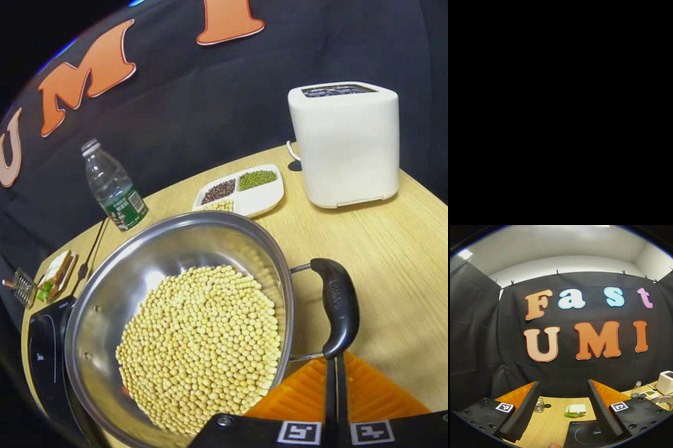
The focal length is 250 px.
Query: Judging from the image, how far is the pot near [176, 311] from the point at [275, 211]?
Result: 7.5 inches
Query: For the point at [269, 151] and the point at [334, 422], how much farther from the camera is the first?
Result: 18.6 inches
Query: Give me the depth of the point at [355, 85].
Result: 9.6 inches
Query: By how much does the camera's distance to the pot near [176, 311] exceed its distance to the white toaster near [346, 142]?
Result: 1.6 inches
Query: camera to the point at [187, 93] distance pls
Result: 21.6 inches
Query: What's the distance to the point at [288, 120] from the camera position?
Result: 23.6 inches
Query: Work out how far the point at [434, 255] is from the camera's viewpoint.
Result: 6.3 inches
